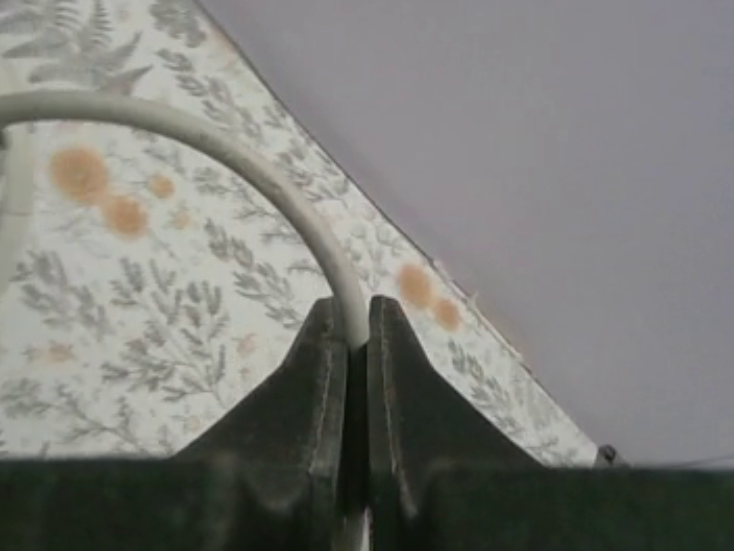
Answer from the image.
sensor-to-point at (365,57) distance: 631 millimetres
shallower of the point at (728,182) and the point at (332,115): The point at (728,182)
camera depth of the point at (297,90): 670 millimetres
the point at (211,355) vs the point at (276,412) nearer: The point at (276,412)
